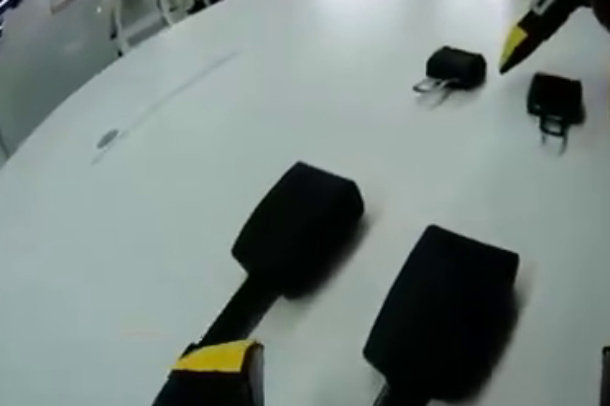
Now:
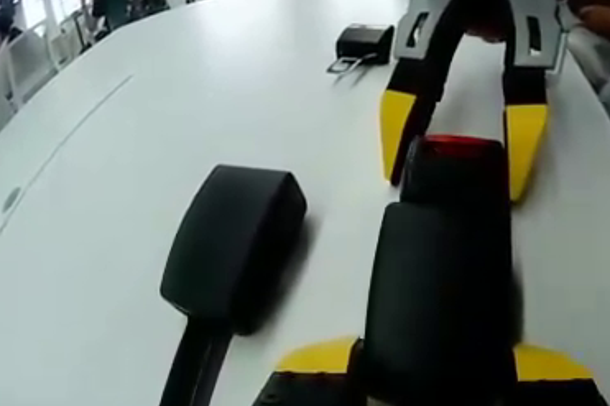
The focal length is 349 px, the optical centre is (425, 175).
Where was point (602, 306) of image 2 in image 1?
[586, 357]
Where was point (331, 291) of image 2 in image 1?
[366, 282]
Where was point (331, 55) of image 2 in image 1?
[423, 71]
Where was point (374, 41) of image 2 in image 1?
[462, 66]
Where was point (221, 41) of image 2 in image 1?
[327, 35]
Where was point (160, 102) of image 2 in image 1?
[262, 85]
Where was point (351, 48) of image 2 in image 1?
[439, 69]
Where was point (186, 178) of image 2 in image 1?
[273, 161]
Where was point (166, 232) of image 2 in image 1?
[247, 203]
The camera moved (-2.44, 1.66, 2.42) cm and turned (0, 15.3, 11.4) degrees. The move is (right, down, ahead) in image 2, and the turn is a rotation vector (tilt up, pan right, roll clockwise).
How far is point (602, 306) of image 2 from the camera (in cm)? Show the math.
Same point in image 1: (586, 357)
Lens distortion: too large to triangulate
Depth by eye: about 13.4 cm
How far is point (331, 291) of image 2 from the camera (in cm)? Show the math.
Same point in image 1: (366, 282)
Lens distortion: too large to triangulate
Depth by eye: about 13.8 cm
